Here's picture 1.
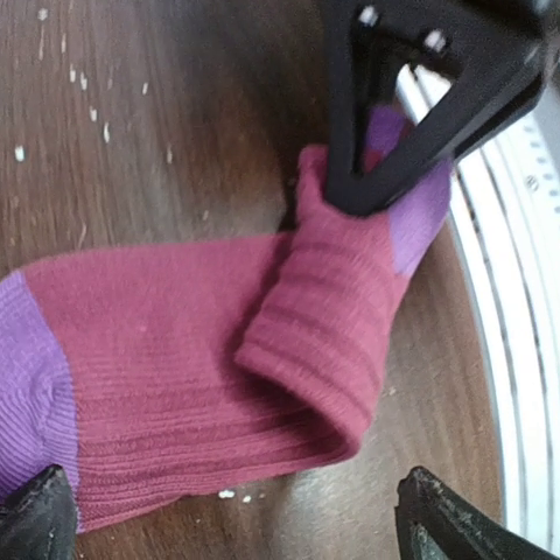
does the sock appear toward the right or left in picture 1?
left
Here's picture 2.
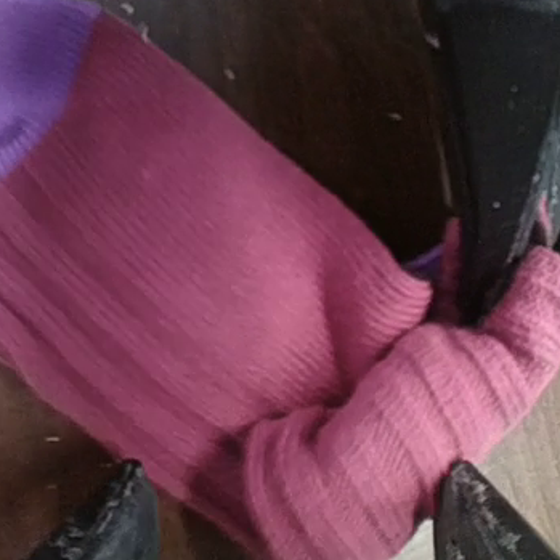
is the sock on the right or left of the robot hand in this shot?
left
